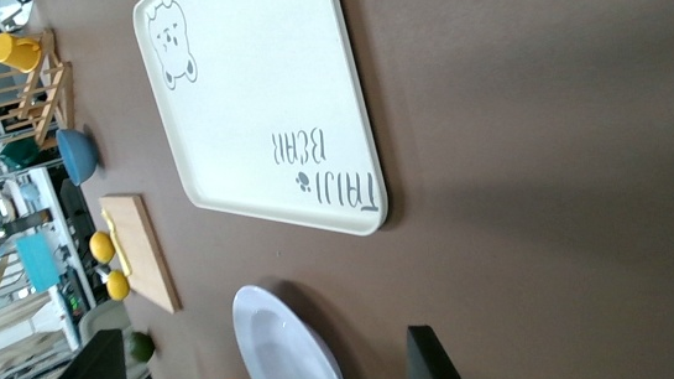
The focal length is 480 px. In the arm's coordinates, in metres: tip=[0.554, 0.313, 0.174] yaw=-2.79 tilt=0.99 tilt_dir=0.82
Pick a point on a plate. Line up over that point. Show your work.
Plate: at (291, 370)
Spot straight below the gripper: (534, 174)
Gap right in the picture ≈ -0.208 m
Gap up in the picture ≈ -0.363 m
Picture right, in the arm's axes = (cos(yaw), sin(yaw)) = (cos(-2.79), sin(-2.79)) = (-0.939, -0.344)
Picture up, in the arm's axes = (-sin(yaw), cos(yaw)) = (0.344, -0.939)
Move = gap right × picture right + gap up × picture up = -0.208 × (-0.939, -0.344) + (-0.363) × (0.344, -0.939) = (0.070, 0.412) m
Target = tip + move = (0.554, 0.313) + (0.070, 0.412) = (0.624, 0.725) m
Distance to move = √(0.070² + 0.412²) = 0.418 m
Lined up already (within 0.02 m)? 0.418 ≥ 0.02, so no
